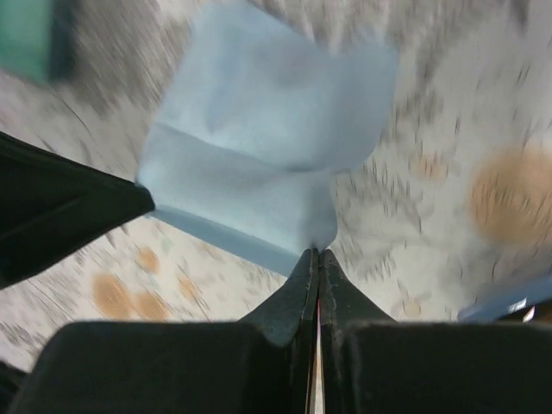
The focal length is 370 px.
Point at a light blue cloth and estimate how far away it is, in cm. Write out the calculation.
Position in the image: (276, 108)
Opposite edges: (220, 247), (303, 37)
Size in pixels = √((303 - 220)² + (247 - 37)²) = 226 px
Actual size ≈ 11.6 cm
Distance = focal length · actual size / size in pixels = 370 · 11.6 / 226 = 19.0 cm
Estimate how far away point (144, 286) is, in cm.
27.1
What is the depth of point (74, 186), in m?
0.185
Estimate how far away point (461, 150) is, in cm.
17.4
